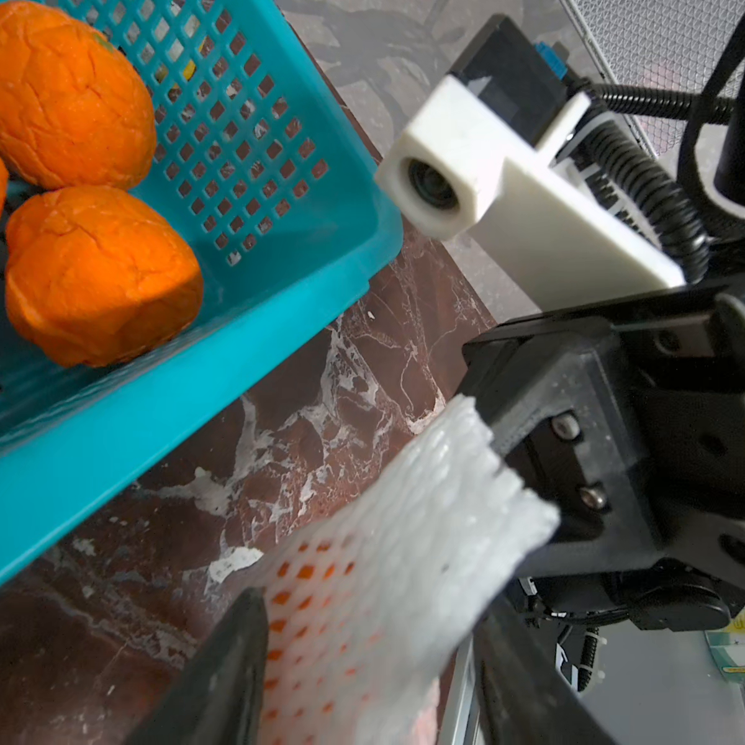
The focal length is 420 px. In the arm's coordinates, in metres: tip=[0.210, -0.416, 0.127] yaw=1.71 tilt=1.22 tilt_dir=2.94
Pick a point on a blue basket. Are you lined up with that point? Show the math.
Blue basket: pixel (42, 438)
Where the gripper would land if lowered straight down: (173, 640)
Offset right in the picture ≈ -0.070 m
Offset up in the picture ≈ 0.020 m
Picture right, in the arm's axes = (cos(yaw), sin(yaw)) = (cos(1.71), sin(1.71)) = (-0.139, 0.990)
Picture up, in the arm's axes = (-sin(yaw), cos(yaw)) = (-0.990, -0.139)
Move = offset right × picture right + offset up × picture up = -0.070 × (-0.139, 0.990) + 0.020 × (-0.990, -0.139) = (-0.010, -0.072) m
Goal = tip + move = (0.210, -0.416) + (-0.010, -0.072) = (0.200, -0.488) m
Distance to move = √((-0.010)² + (-0.072)²) = 0.073 m
Lined up (within 0.02 m)? 0.073 ≥ 0.02, so no
